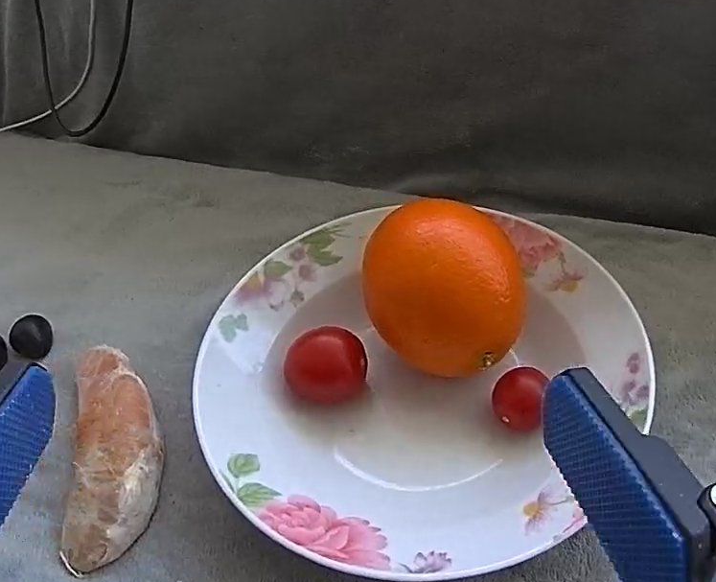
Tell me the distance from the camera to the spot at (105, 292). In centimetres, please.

~30 centimetres.

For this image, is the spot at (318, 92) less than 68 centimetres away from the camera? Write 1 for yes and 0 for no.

1

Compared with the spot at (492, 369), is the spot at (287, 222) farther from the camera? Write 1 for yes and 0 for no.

1

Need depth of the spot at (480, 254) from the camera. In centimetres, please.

~21 centimetres.

